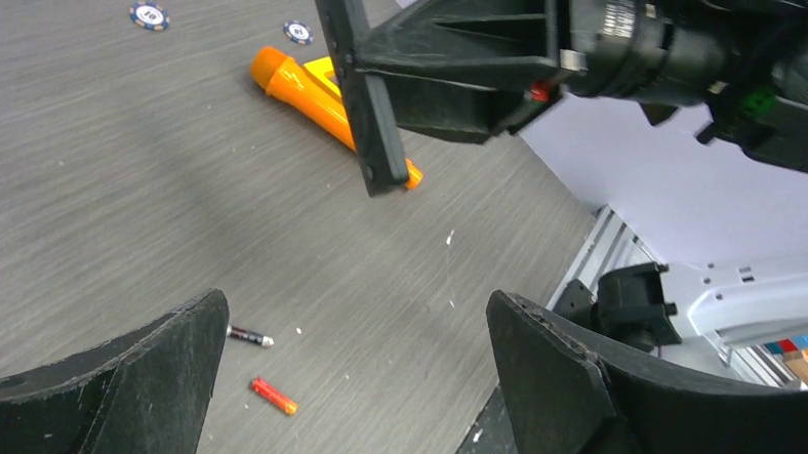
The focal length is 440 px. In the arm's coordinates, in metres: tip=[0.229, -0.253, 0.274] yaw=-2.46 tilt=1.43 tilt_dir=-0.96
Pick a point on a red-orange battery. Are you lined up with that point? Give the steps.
Red-orange battery: pixel (259, 386)
Where the gripper would land, going straight down: (226, 423)
Offset right in the image: about 0.020 m
Offset up in the image: about 0.030 m
Image right, in the arm's axes = (cos(yaw), sin(yaw)) = (cos(-2.46), sin(-2.46)) = (-0.777, -0.630)
Image up, in the arm's axes = (-sin(yaw), cos(yaw)) = (0.630, -0.777)
Move = offset right * image right + offset up * image up = 0.020 * (-0.777, -0.630) + 0.030 * (0.630, -0.777) = (0.003, -0.036) m
Goal = tip + move = (0.229, -0.253) + (0.003, -0.036) = (0.232, -0.289) m
Distance to move = sqrt(0.003^2 + (-0.036)^2) = 0.036 m
Lined up (within 0.02 m)? 0.036 >= 0.02, so no
